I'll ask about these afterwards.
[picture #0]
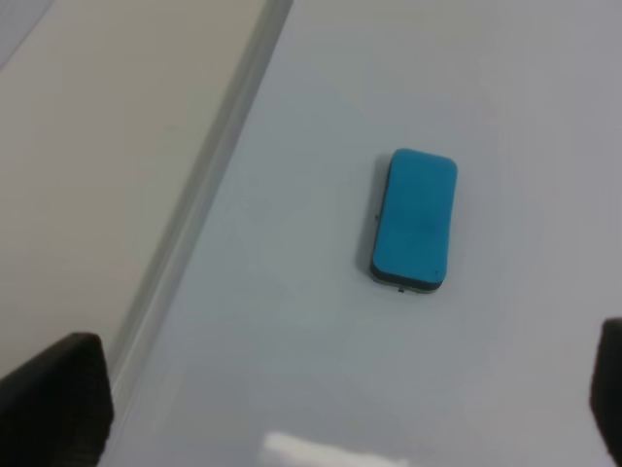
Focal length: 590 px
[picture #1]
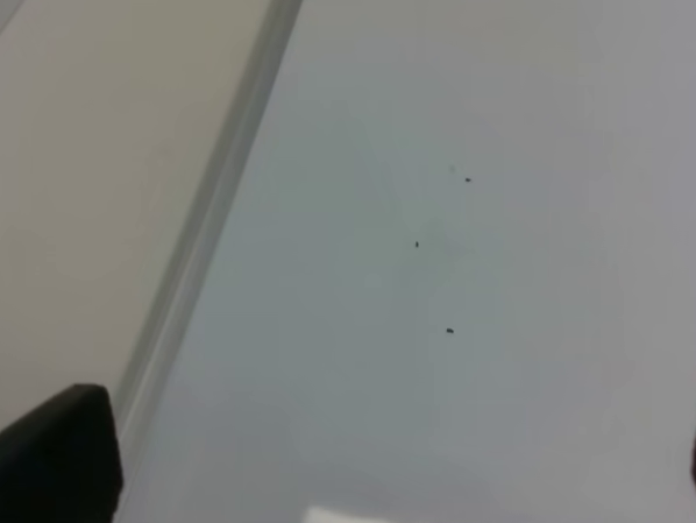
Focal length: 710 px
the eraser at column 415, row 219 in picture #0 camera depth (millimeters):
394
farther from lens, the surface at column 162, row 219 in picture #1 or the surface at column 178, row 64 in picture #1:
surface at column 178, row 64 in picture #1
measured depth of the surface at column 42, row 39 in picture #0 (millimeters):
508
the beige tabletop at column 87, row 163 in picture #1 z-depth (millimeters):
455
